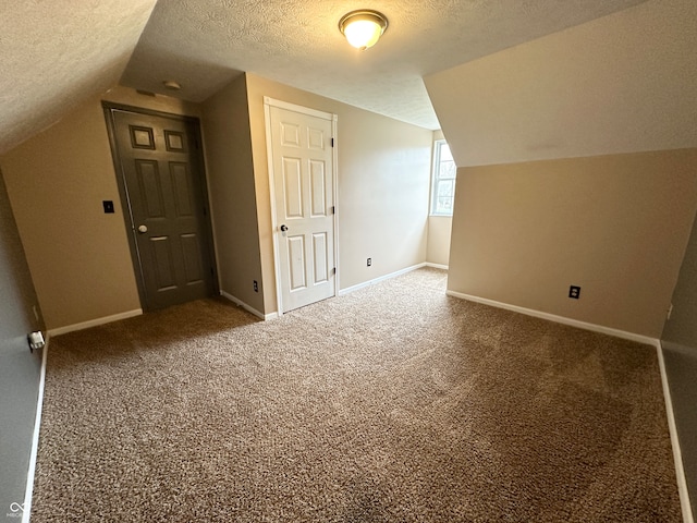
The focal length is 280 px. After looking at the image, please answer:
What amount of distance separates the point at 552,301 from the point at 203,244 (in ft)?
12.3

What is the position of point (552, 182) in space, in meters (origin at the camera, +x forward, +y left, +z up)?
(2.58, -1.87, 0.72)

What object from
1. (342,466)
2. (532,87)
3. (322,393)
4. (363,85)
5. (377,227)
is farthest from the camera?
(377,227)

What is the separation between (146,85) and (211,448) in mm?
2947

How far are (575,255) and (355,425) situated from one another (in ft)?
8.06

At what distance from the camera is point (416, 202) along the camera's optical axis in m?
4.32

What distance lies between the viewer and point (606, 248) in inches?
93.8

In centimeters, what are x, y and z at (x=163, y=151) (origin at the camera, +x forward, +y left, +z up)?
(285, 187, 111)

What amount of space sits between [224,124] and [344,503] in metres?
2.99

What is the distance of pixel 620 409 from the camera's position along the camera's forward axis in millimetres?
1581

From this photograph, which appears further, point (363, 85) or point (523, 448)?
point (363, 85)

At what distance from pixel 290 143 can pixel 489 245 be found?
233 cm

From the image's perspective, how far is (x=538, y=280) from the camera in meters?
2.79

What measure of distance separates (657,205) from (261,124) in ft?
10.5

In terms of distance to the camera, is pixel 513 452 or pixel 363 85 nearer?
pixel 513 452

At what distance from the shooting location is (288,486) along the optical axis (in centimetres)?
119

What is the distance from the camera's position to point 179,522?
105cm

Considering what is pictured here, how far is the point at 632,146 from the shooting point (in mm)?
2137

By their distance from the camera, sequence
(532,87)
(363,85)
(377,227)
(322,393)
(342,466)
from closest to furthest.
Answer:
(342,466) → (322,393) → (532,87) → (363,85) → (377,227)

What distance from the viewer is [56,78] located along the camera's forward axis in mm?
1423

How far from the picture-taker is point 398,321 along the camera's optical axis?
272cm

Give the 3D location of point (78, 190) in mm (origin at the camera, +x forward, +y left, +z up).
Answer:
(2434, 2336, 618)

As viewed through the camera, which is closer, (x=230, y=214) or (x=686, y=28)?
(x=686, y=28)
